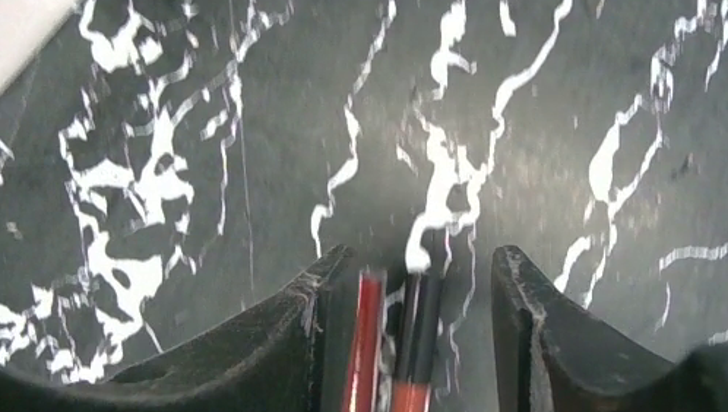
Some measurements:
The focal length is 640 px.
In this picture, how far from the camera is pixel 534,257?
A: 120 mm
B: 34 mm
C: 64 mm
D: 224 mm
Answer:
D
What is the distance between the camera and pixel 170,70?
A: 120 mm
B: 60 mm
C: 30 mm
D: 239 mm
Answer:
D
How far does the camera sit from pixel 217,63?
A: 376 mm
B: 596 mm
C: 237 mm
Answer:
C
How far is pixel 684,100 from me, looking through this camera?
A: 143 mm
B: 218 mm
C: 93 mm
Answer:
B
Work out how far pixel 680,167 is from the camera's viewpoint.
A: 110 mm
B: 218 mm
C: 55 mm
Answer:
B
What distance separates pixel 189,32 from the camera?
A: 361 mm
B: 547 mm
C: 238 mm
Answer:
C
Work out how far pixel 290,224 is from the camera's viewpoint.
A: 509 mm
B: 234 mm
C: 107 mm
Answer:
B
